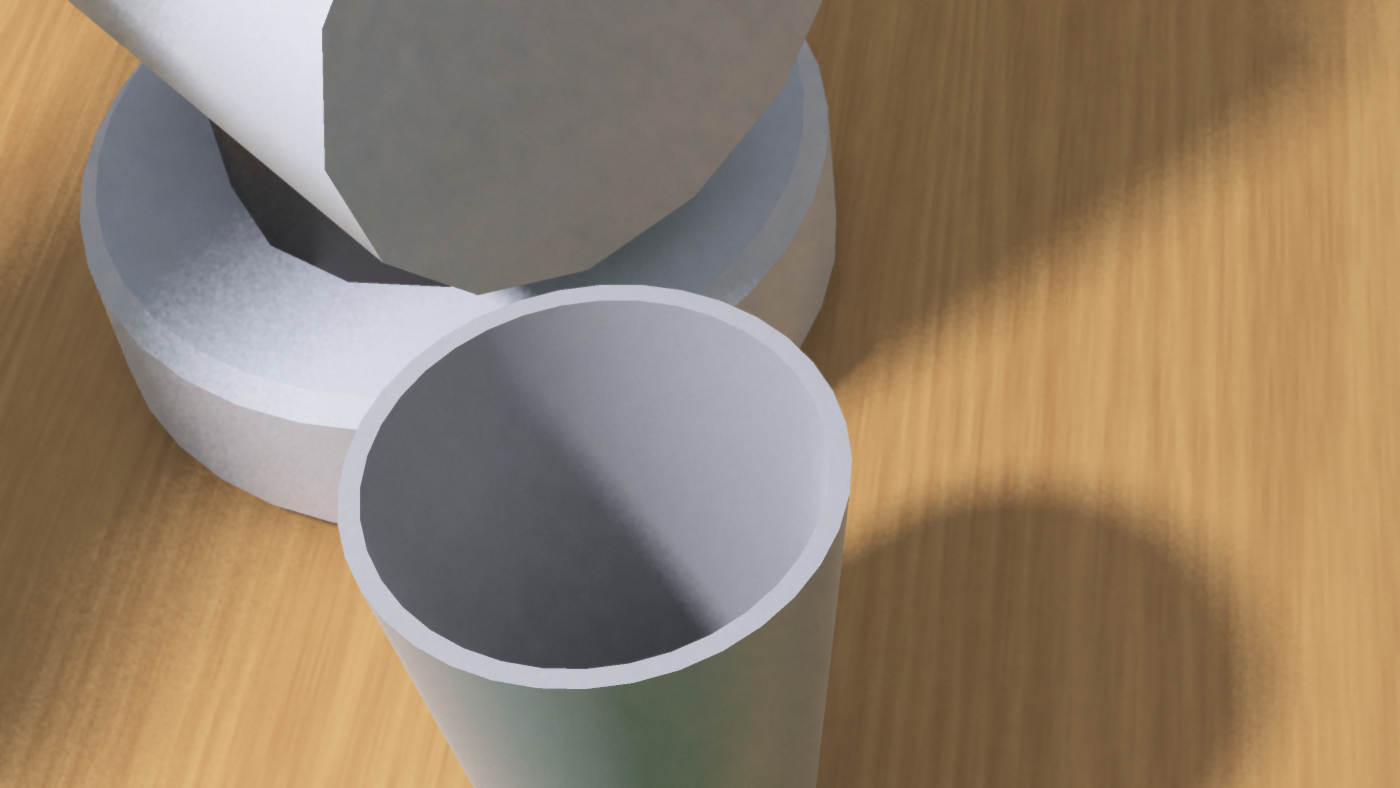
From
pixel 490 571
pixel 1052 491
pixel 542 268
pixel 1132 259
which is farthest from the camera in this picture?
pixel 1132 259

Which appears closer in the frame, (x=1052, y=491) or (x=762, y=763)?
(x=762, y=763)

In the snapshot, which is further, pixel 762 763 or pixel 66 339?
pixel 66 339

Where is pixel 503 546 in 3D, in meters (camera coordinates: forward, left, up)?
(0.376, 0.029, -0.023)

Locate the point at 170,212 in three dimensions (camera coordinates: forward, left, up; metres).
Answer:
(0.447, 0.094, 0.032)

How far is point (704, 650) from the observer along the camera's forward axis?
0.313 m

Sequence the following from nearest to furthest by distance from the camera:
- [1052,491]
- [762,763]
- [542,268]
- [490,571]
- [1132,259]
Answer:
[762,763] < [490,571] < [542,268] < [1052,491] < [1132,259]

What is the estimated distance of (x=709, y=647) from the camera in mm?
314

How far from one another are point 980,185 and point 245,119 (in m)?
0.161

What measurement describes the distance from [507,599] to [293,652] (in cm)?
5.9

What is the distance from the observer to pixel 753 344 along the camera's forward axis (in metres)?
0.348

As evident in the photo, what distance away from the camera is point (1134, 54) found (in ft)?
1.643

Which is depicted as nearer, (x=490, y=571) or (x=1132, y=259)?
(x=490, y=571)

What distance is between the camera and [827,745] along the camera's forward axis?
402mm

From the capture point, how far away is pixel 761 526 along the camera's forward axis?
0.371 m

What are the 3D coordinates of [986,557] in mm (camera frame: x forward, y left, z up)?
(423, -48, -28)

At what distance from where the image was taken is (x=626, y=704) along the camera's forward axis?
316 millimetres

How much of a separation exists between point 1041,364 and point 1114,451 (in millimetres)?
24

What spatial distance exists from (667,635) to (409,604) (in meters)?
0.063

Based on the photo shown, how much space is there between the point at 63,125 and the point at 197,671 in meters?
0.147

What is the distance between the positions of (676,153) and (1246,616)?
12.0cm

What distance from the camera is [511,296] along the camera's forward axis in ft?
1.395

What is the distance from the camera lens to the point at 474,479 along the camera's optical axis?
36.5 cm
